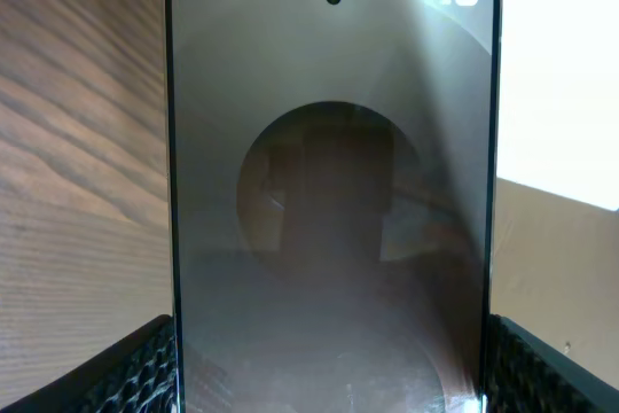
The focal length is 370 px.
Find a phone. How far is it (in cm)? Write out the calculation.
Position in the image: (334, 104)
Opposite edges: (171, 206), (492, 206)
Span in pixels = 492 - 171 = 321 px
Actual span ≈ 7.6 cm
Distance = focal length × actual span / span in pixels = 370 × 7.6 / 321 = 8.8 cm
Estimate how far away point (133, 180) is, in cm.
22.5
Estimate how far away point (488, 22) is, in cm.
8.3
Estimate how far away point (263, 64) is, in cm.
8.1
